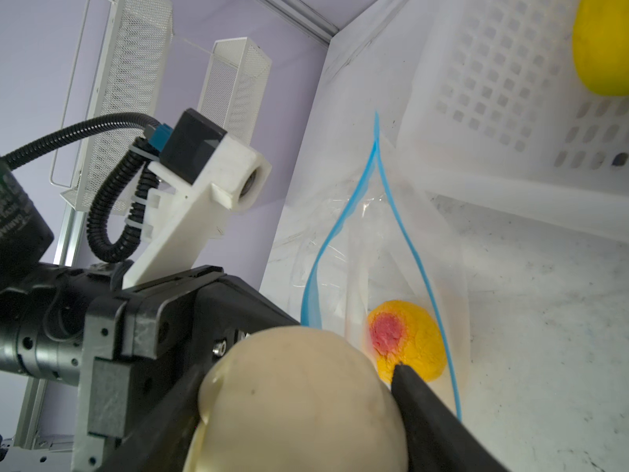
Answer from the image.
Question: Range to the point at x=257, y=305? Roughly is fine. Tell me briefly.
Answer: It's 14 cm away.

Question: Range to the point at x=534, y=275? Roughly is fine. Tell me briefly.
Answer: It's 20 cm away.

Question: Range to the point at x=419, y=135? Roughly is fine. Tell me briefly.
Answer: It's 18 cm away.

Question: Range to the point at x=578, y=26? Roughly is fine. Tell me briefly.
Answer: It's 17 cm away.

Question: Range to the point at x=6, y=341? Roughly is fine. Tell me briefly.
Answer: It's 12 cm away.

Question: Range to the point at x=598, y=124? Roughly is fine. Tell me briefly.
Answer: It's 18 cm away.

